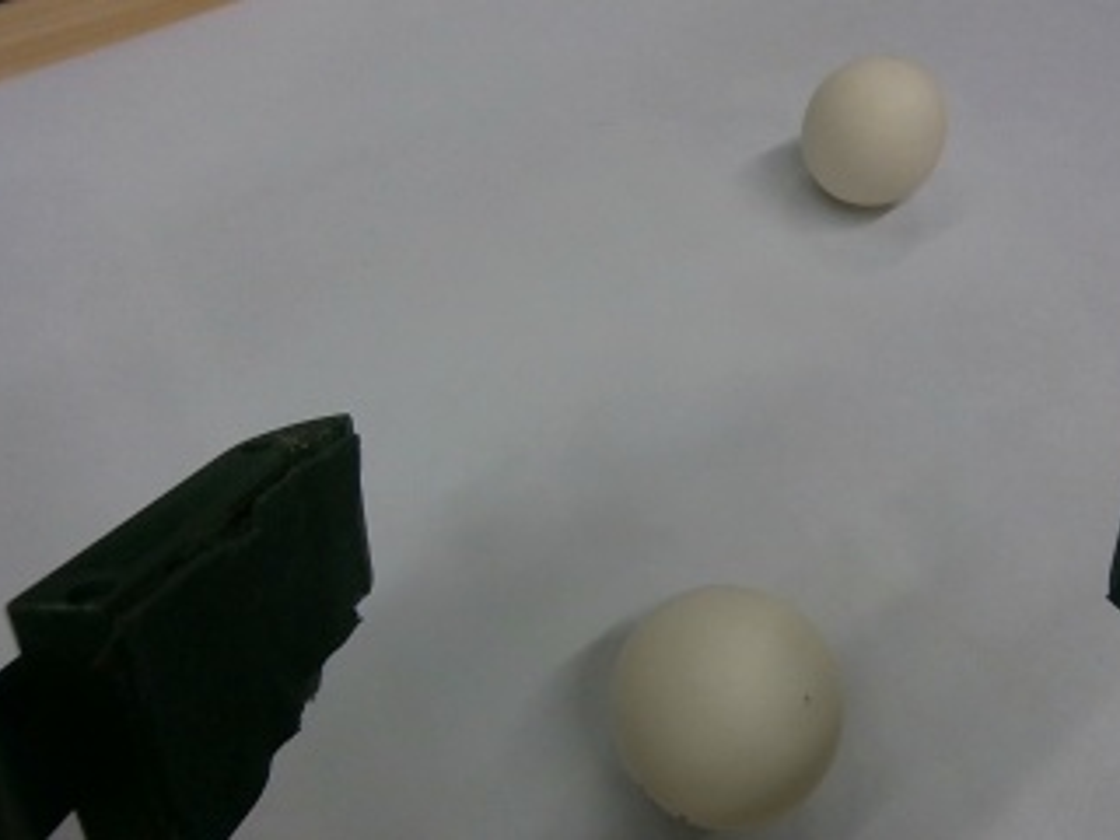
> If you swept your gaze across the photo from one side edge to the other, which edge, right or left, should you start from to reach the white ball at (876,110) as late as possible?
left
> Panning which way, right or left, would bring the white ball through the centre of the view before it exits?
right
> Going from the top of the image toward the bottom, which do you get to later: the white ball or the egg at (726,701)?
the egg
> Using a camera frame where z increases straight out from the lens, is the z value of the egg at (726,701) larger than that of the white ball?
no
